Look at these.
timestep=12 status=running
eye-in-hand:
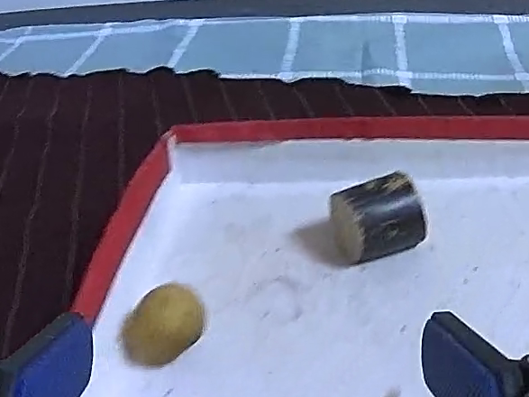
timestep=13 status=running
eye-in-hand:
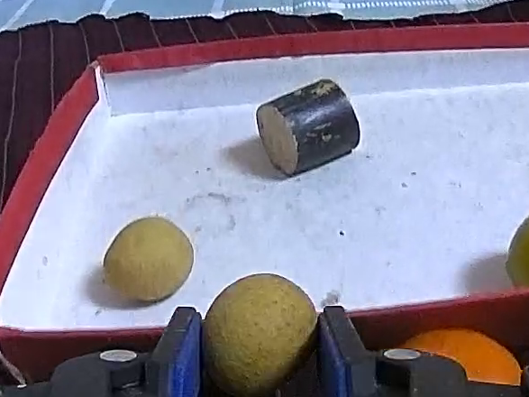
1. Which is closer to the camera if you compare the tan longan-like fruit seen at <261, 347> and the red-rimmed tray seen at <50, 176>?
the tan longan-like fruit
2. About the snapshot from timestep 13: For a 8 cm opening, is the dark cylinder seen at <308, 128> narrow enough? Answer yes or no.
yes
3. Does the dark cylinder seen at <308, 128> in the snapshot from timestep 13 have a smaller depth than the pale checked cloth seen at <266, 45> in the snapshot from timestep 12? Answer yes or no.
yes
